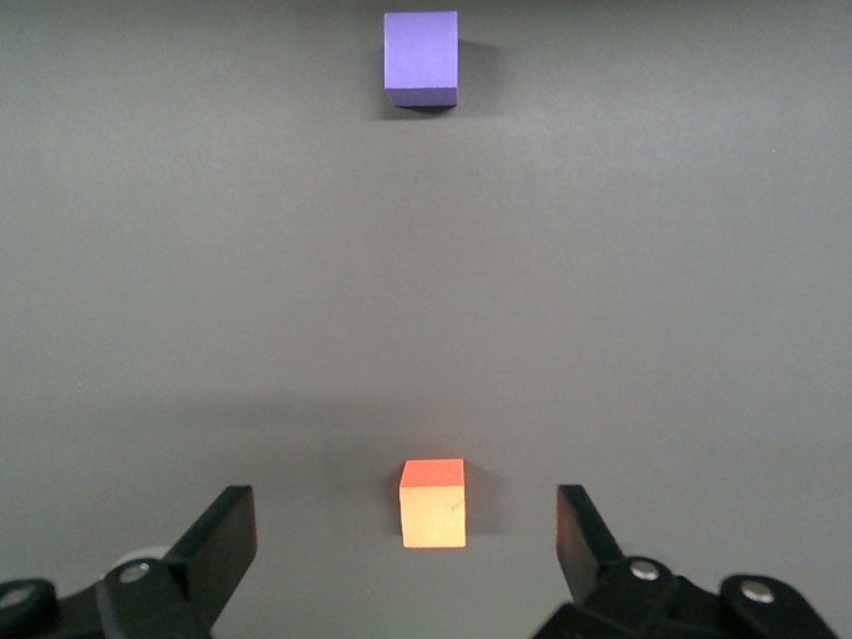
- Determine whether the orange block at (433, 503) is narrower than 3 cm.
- nope
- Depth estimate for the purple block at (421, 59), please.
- roughly 42.4 cm
